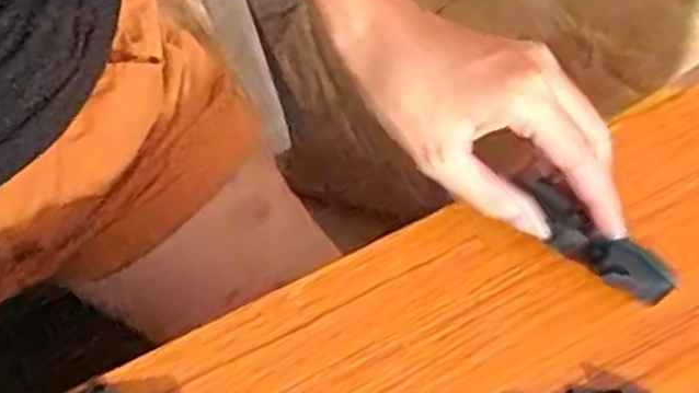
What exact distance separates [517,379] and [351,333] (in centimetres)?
7.3

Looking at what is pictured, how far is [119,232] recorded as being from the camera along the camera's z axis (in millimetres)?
521

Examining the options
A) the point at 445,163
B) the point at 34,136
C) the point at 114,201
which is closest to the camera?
the point at 445,163

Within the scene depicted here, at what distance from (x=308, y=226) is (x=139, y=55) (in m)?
0.17

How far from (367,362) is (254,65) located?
396mm

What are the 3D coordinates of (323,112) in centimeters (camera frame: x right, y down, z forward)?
(-3.0, -9.0, 94.1)

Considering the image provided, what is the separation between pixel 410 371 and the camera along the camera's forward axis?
38.3 cm

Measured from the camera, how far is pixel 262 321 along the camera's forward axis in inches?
14.72

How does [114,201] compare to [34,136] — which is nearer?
[34,136]

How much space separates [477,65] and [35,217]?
0.867 feet

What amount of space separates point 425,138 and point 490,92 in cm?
3.1

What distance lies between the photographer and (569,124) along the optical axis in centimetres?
37.2

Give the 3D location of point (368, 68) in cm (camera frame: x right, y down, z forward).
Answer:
(0.7, -5.4, 37.5)

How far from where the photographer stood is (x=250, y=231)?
55.7cm

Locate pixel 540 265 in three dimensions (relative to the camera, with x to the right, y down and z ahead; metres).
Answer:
(0.080, 0.030, 0.403)

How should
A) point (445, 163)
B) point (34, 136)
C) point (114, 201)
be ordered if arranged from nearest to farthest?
point (445, 163) → point (34, 136) → point (114, 201)

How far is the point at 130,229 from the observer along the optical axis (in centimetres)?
52.4

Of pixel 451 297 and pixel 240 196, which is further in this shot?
pixel 240 196

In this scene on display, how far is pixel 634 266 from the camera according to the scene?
0.39 meters

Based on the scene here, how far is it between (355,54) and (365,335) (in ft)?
0.39

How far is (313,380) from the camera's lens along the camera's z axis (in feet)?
1.22

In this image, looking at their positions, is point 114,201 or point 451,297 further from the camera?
point 114,201

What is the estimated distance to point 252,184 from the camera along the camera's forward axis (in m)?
0.58
